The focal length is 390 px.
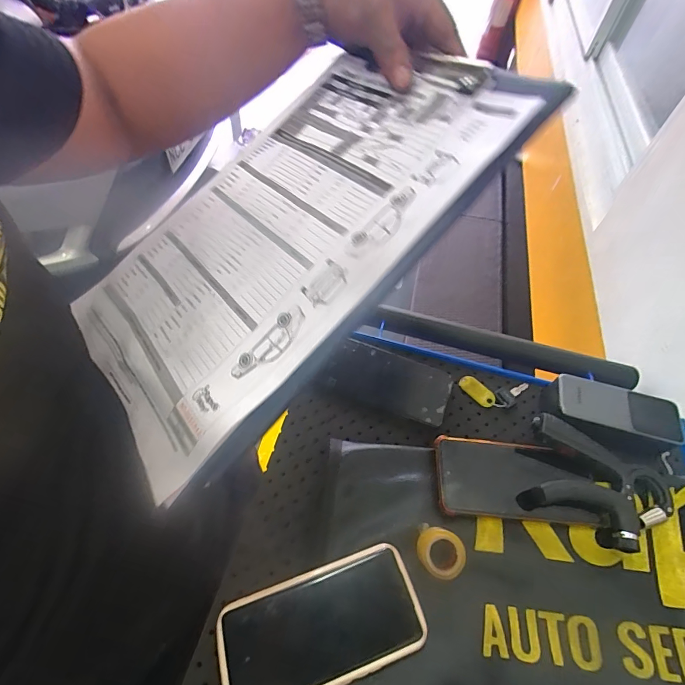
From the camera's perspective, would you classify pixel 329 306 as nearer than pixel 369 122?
Yes

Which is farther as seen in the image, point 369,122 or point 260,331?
point 369,122

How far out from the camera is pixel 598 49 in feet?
3.741

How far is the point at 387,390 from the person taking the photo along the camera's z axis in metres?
0.471

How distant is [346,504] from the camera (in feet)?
1.289

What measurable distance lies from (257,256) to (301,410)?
219mm

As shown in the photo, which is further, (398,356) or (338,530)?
(398,356)

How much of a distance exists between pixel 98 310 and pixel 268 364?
0.186m

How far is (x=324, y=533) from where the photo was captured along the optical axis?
0.381 meters

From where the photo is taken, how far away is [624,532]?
1.223 ft

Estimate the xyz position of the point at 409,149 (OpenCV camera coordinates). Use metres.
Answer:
(0.049, -0.141, 0.282)

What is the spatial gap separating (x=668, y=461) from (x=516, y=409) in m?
0.173

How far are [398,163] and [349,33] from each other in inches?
5.82

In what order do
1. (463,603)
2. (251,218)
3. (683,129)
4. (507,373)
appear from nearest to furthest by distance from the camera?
(251,218) < (463,603) < (507,373) < (683,129)

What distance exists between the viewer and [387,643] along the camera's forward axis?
1.055 feet

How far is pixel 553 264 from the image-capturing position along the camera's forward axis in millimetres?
1037

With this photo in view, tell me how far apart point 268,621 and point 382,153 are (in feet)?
1.299

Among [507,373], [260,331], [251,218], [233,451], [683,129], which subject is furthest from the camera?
[683,129]

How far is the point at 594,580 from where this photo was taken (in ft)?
1.210

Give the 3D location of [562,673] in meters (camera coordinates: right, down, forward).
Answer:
(0.189, 0.284, 0.333)

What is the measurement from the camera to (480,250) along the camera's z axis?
1.380 m

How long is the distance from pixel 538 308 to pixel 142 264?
1.076 metres

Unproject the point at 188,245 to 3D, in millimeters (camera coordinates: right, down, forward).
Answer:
(-133, -84, 334)
